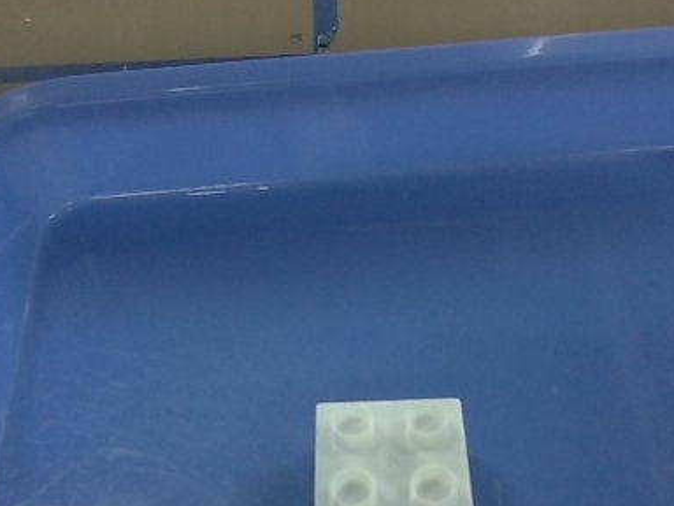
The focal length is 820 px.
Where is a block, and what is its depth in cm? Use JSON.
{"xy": [392, 459], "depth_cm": 17.1}
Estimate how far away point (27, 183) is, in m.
0.246
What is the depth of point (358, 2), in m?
0.330
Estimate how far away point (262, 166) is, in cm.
25.5
